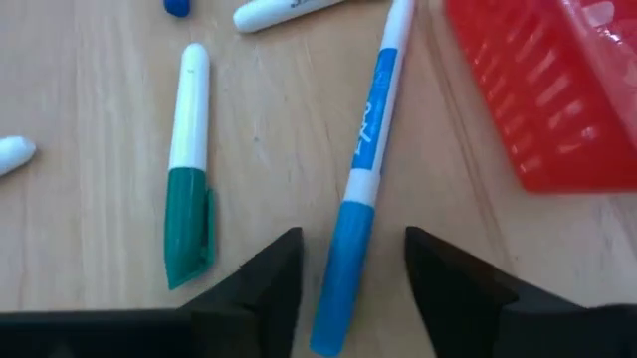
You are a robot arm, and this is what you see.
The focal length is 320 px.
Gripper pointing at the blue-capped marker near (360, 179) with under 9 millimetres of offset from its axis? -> no
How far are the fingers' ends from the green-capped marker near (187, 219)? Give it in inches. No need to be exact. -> approx. 2 inches
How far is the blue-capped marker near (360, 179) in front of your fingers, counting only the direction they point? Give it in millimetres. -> approx. 6 millimetres
